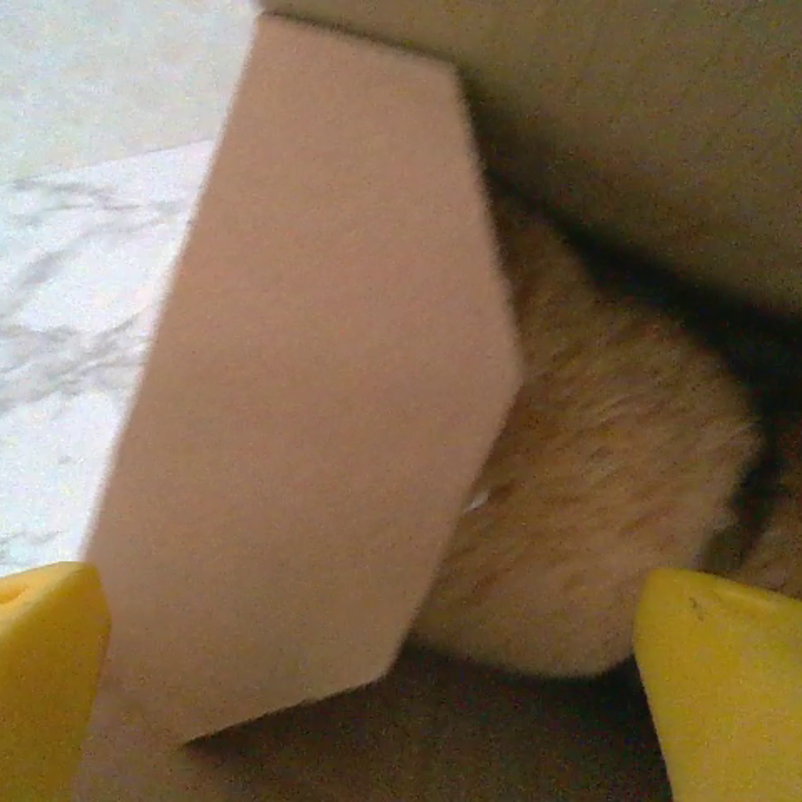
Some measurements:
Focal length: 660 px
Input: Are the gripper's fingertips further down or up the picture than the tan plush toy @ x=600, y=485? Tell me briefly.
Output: In the picture, the gripper's fingertips appear further down.
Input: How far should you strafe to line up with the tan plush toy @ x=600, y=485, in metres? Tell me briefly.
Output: It's 0.051 m to the right.
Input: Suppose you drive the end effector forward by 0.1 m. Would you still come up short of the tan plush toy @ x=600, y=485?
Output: no
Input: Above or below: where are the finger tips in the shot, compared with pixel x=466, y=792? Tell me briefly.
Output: The finger tips appear above pixel x=466, y=792 in the shot.
